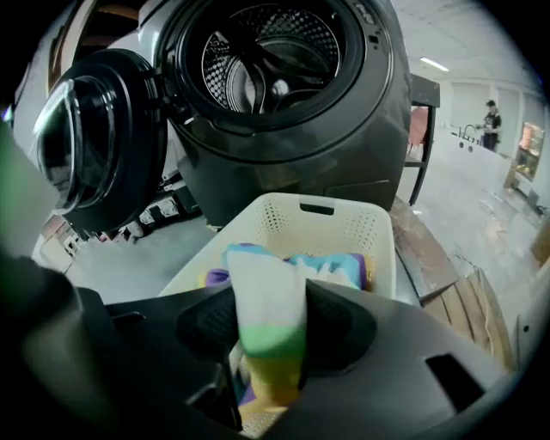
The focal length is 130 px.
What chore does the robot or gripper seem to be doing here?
Handling laundry at a washing machine
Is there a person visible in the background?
Yes, on the right
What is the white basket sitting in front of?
A dark front-loading washing machine
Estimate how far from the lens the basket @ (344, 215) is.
~222 millimetres
